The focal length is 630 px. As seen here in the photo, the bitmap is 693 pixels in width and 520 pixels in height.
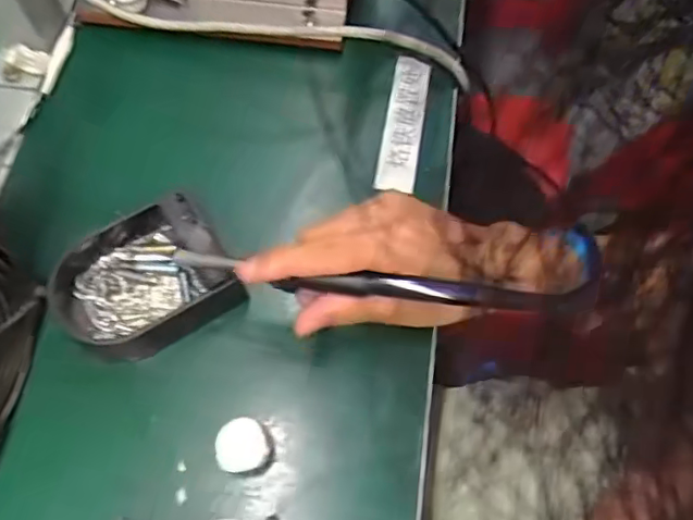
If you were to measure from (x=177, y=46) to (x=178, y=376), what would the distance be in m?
0.250

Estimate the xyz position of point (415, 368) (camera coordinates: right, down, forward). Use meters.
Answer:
(0.042, 0.066, 0.383)

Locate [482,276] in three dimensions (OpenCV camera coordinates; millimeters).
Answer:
(70, 9, 325)

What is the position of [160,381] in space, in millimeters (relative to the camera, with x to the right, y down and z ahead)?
(-112, 73, 381)

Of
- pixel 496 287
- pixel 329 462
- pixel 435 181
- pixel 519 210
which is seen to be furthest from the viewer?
pixel 519 210

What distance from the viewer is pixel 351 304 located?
1.097 feet

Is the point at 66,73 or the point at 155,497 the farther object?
the point at 66,73

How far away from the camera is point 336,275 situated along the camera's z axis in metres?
0.327

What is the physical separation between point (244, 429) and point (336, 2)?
0.317 meters

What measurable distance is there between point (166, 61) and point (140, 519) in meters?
0.320

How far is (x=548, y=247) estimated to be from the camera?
326mm

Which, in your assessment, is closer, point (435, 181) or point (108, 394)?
point (108, 394)

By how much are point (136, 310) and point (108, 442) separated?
0.256ft

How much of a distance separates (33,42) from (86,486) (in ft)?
1.010

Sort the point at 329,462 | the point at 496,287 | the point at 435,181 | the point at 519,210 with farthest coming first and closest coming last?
the point at 519,210 > the point at 435,181 > the point at 329,462 > the point at 496,287

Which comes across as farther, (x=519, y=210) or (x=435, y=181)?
(x=519, y=210)

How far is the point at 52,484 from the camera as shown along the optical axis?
0.356 meters

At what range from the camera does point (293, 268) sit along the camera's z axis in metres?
0.320

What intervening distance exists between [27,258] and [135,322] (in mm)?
111

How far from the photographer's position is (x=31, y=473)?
0.353m

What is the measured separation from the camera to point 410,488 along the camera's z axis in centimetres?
37.7

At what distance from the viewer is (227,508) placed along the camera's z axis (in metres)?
0.346

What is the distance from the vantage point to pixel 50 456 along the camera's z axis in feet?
1.176
